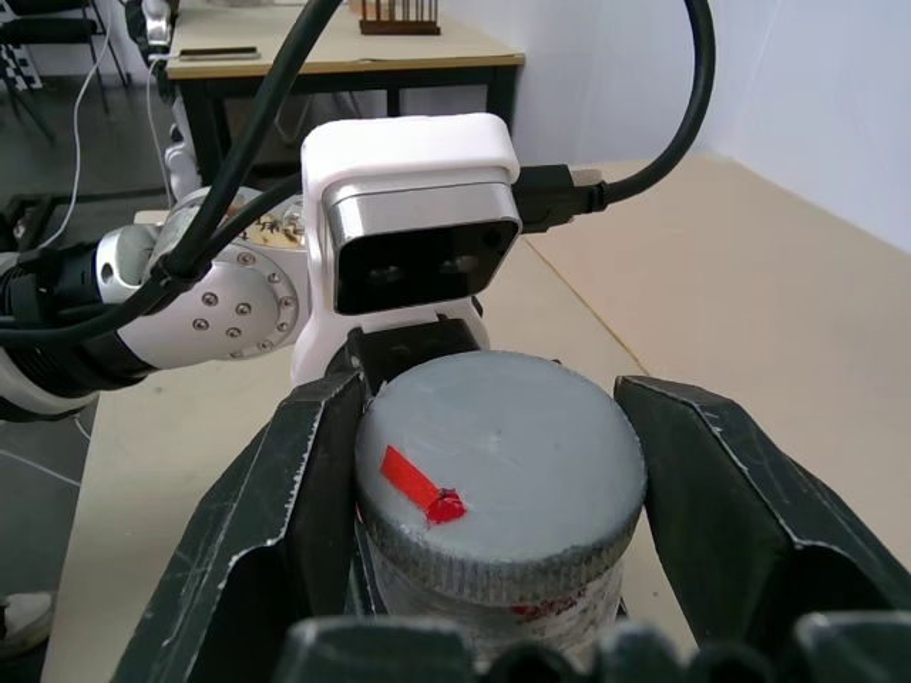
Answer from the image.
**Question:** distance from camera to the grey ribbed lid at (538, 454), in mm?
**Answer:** 86 millimeters

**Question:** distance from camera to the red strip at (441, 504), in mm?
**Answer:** 80 millimeters

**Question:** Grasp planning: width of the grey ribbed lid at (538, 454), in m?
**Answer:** 0.043 meters

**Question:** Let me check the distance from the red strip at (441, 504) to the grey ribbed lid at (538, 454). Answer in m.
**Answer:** 0.017 meters

